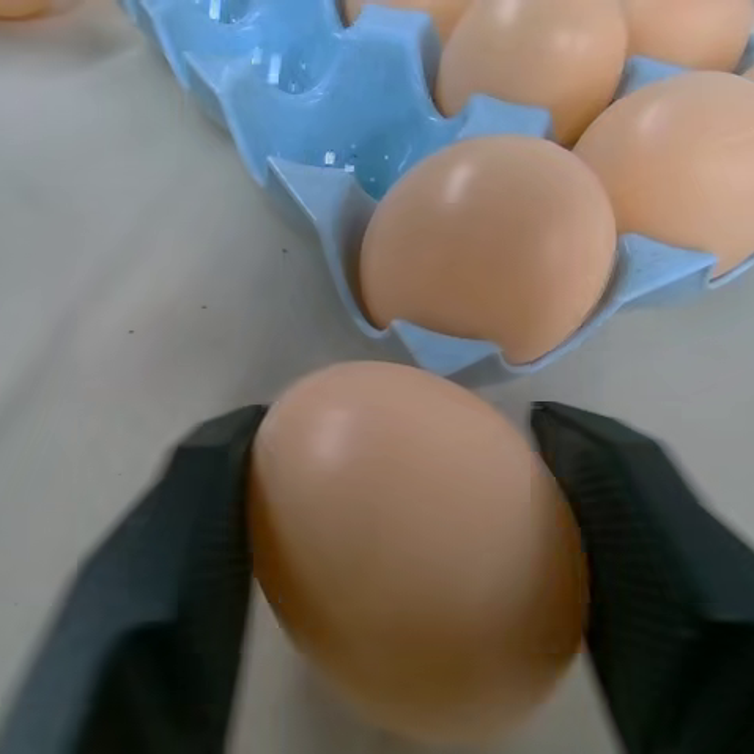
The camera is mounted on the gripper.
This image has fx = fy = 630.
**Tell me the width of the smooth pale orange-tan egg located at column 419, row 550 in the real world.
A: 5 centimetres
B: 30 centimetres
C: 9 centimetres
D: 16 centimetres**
A

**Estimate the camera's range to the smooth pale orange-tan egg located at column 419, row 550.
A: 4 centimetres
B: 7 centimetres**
B

